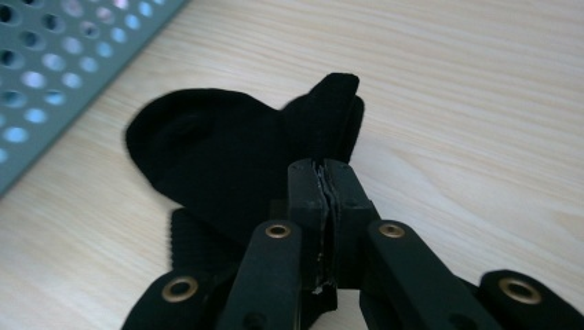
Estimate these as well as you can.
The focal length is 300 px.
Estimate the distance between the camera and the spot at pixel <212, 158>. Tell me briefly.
17.5 cm, roughly.
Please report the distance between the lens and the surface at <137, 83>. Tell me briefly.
21.6 cm from the camera.
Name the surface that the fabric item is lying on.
A light wood-grain surface
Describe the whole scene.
A black gripper with brass-coloured pivots reaches towards a piece of black fabric, which looks like a sock, on a light wood-grain surface. Part of a grey object with rows of round holes is visible in the upper left corner.
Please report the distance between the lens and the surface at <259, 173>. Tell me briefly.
Estimated at 16.8 cm.
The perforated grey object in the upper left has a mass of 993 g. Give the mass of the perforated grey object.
993 g
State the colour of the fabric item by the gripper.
The fabric item is black.
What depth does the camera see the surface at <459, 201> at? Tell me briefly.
16.3 cm from the camera.
